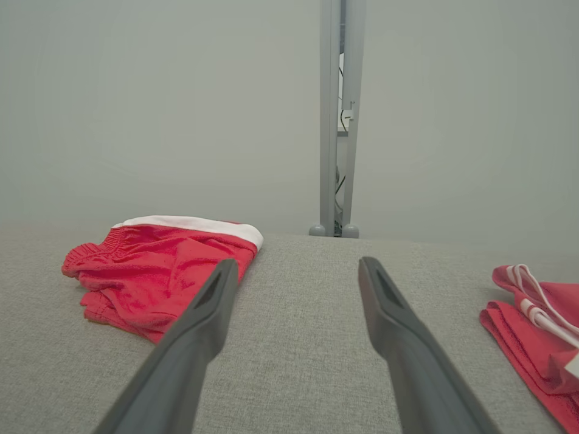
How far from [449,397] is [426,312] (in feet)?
0.704

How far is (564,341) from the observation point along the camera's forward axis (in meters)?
0.194

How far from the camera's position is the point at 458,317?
241 millimetres

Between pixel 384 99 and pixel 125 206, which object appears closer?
pixel 384 99

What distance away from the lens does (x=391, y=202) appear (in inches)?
25.62

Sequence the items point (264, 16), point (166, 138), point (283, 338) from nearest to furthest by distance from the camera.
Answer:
point (283, 338) < point (264, 16) < point (166, 138)

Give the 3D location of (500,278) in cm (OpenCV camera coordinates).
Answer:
(18.7, 5.5, 25.9)

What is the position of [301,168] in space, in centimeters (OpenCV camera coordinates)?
(2.6, -10.3, 64.8)

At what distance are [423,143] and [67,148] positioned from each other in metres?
0.780

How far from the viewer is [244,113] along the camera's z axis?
0.620 m

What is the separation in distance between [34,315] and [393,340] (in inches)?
12.72

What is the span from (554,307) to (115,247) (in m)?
0.404

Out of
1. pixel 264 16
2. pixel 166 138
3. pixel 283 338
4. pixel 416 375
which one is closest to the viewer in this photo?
pixel 416 375

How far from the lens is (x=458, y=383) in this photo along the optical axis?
6.0cm

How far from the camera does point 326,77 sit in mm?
577

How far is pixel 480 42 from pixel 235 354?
601 millimetres

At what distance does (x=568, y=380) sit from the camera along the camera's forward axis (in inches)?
6.38

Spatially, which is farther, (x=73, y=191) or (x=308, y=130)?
(x=73, y=191)

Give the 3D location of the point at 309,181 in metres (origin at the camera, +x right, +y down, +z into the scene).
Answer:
(0.043, -0.076, 0.658)

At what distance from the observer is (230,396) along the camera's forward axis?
18.3 centimetres

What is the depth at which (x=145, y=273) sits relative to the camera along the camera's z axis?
0.278 meters

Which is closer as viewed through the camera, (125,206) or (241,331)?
(241,331)

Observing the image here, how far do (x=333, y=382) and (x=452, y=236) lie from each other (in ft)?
1.866
